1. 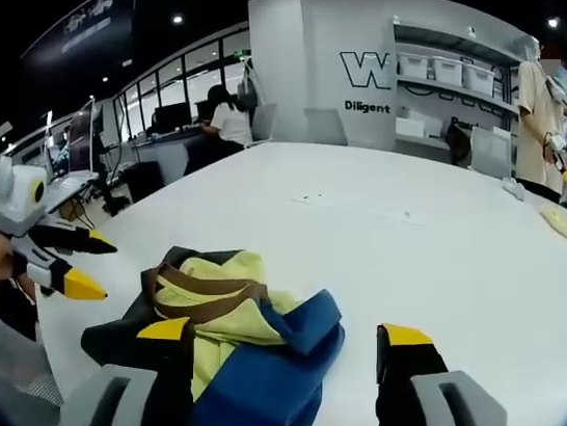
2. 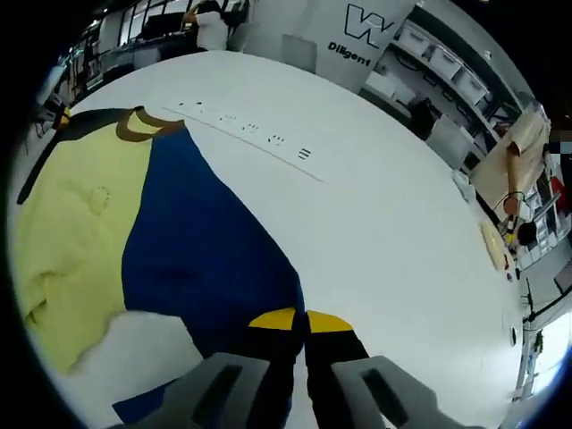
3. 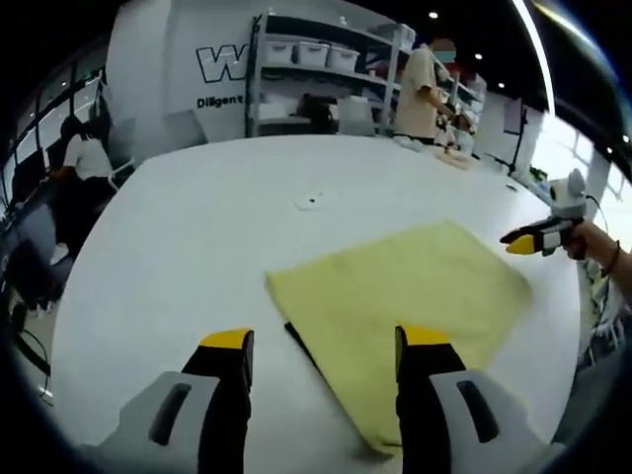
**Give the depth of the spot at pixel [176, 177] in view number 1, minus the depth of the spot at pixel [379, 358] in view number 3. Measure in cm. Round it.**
194 cm

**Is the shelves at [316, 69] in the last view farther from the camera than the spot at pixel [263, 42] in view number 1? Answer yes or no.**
No

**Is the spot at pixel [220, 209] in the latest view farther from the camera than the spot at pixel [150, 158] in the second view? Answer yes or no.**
Yes

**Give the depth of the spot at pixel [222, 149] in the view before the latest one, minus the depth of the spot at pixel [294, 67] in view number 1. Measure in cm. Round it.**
-184 cm

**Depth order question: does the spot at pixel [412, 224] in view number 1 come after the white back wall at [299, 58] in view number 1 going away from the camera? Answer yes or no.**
No

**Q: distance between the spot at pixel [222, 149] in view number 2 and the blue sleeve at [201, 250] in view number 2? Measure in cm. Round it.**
13 cm

